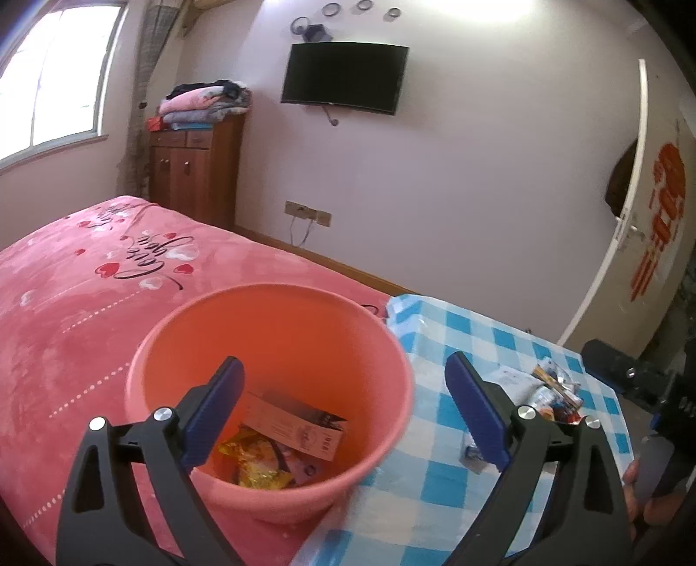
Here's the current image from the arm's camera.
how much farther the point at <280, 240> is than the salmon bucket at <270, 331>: 1.608 m
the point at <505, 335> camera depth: 0.494 m
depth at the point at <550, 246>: 1.182 m
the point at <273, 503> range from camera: 0.095 m
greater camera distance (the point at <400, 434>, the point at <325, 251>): the point at <325, 251>
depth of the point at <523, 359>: 0.436 m
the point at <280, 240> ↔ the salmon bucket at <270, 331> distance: 1.694 m
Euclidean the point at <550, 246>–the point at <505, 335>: 1.128 m
